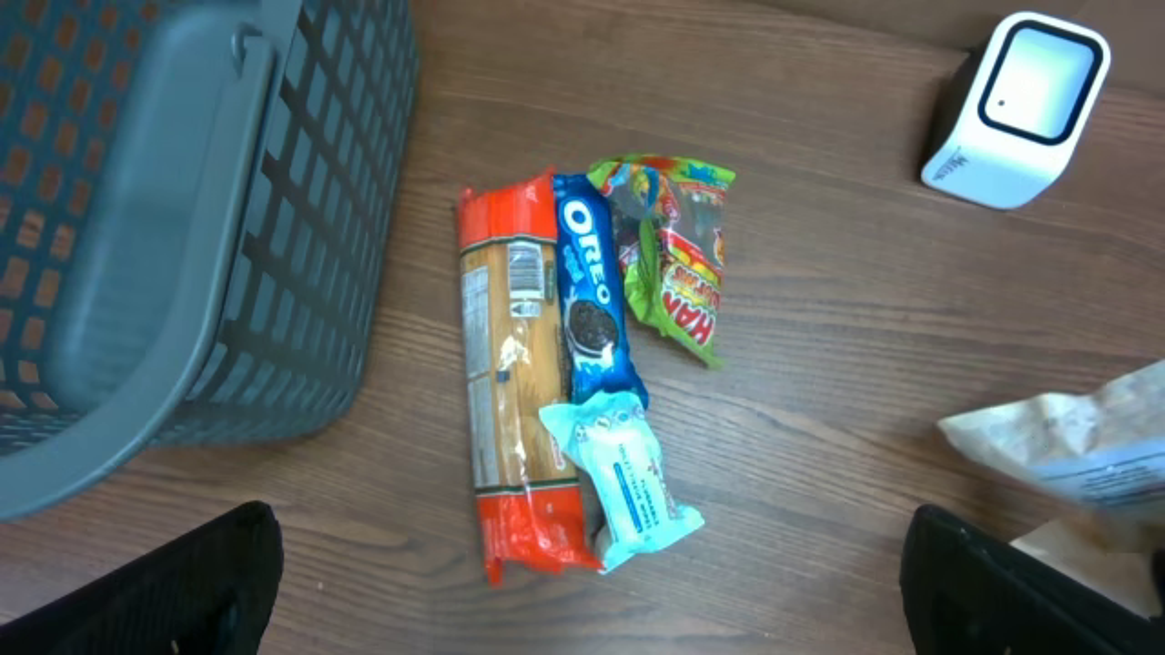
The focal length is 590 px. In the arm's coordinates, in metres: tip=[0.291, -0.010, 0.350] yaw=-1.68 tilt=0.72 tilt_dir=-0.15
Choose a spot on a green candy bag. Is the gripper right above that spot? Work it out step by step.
Green candy bag: pixel (665, 191)
Going straight down, the gripper lands at: (561, 501)
Error right in the image: about 0.070 m
Error up in the image: about 0.218 m
Image right, in the arm's axes = (cos(yaw), sin(yaw)) = (cos(-1.68), sin(-1.68)) = (-0.109, -0.994)
Image up, in the arm's axes = (-sin(yaw), cos(yaw)) = (0.994, -0.109)
Move = error right * image right + error up * image up = 0.070 * (-0.109, -0.994) + 0.218 * (0.994, -0.109) = (0.209, -0.093) m
Goal = tip + move = (0.291, -0.010) + (0.209, -0.093) = (0.500, -0.103) m
Distance to move = sqrt(0.209^2 + (-0.093)^2) = 0.229 m
Lined up (within 0.02 m)? 0.229 >= 0.02, so no
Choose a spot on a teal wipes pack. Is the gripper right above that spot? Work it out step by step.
Teal wipes pack: pixel (601, 430)
Going straight down, the gripper lands at: (561, 501)
Error right in the image: about 0.026 m
Error up in the image: about 0.048 m
Image right, in the arm's axes = (cos(yaw), sin(yaw)) = (cos(-1.68), sin(-1.68)) = (-0.109, -0.994)
Image up, in the arm's axes = (-sin(yaw), cos(yaw)) = (0.994, -0.109)
Move = error right * image right + error up * image up = 0.026 * (-0.109, -0.994) + 0.048 * (0.994, -0.109) = (0.045, -0.031) m
Goal = tip + move = (0.291, -0.010) + (0.045, -0.031) = (0.336, -0.041) m
Distance to move = sqrt(0.045^2 + (-0.031)^2) = 0.055 m
Lined up (within 0.02 m)? 0.055 >= 0.02, so no
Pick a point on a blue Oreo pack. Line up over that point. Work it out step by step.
Blue Oreo pack: pixel (588, 281)
Going straight down, the gripper lands at: (561, 501)
Error right in the image: about 0.017 m
Error up in the image: about 0.161 m
Image right, in the arm's axes = (cos(yaw), sin(yaw)) = (cos(-1.68), sin(-1.68)) = (-0.109, -0.994)
Image up, in the arm's axes = (-sin(yaw), cos(yaw)) = (0.994, -0.109)
Move = error right * image right + error up * image up = 0.017 * (-0.109, -0.994) + 0.161 * (0.994, -0.109) = (0.158, -0.034) m
Goal = tip + move = (0.291, -0.010) + (0.158, -0.034) = (0.449, -0.044) m
Distance to move = sqrt(0.158^2 + (-0.034)^2) = 0.162 m
Lined up already (within 0.02 m)? 0.162 >= 0.02, so no
